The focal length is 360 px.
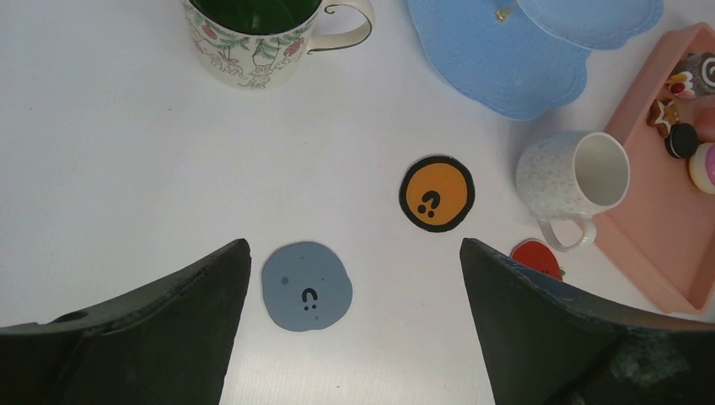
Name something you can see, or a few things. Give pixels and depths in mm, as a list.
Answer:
- blue coaster (306,286): 348 mm
- black sandwich round (680,140): 474 mm
- green mug (254,46): 253 mm
- cream mug (569,177): 348 mm
- orange coaster (435,192): 395 mm
- brown star (660,112): 468 mm

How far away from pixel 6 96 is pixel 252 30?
0.218 metres

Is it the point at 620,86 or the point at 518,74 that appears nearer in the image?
the point at 518,74

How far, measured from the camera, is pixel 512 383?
3.96 inches

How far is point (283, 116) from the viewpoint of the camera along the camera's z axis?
351mm

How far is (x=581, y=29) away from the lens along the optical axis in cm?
32.1

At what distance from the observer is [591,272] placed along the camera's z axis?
455 millimetres

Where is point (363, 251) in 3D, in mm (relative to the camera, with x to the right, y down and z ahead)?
(5, 48, 368)

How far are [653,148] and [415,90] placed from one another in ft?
1.127

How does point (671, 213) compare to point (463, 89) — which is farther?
point (671, 213)

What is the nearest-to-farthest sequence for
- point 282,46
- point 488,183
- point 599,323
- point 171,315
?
point 599,323 < point 171,315 < point 282,46 < point 488,183

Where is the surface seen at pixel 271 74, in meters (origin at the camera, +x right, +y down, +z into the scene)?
(-0.076, -0.111, 0.309)

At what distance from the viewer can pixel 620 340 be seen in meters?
0.059

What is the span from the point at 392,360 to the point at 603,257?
0.308 m

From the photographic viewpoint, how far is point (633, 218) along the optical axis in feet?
1.521

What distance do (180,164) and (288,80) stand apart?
12.9 centimetres

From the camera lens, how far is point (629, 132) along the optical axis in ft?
1.455

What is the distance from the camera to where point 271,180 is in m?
0.345
